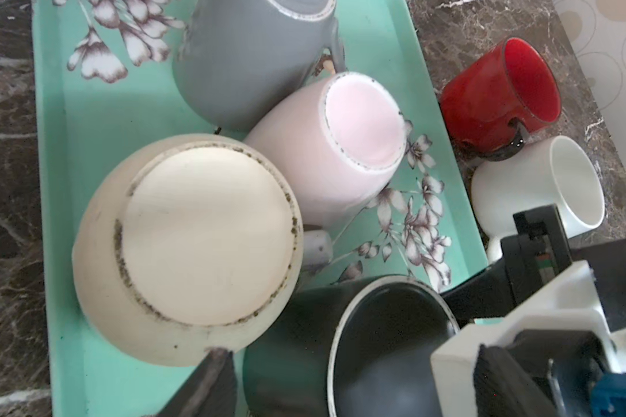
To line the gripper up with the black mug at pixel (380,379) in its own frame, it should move 0.011m right and 0.065m down.
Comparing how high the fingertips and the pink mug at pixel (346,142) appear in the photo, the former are lower.
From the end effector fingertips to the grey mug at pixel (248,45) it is 0.160m.
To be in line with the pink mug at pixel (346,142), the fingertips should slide 0.004m left.
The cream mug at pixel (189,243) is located 0.077m from the end effector's fingertips.
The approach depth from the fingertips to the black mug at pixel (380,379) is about 0.042m.
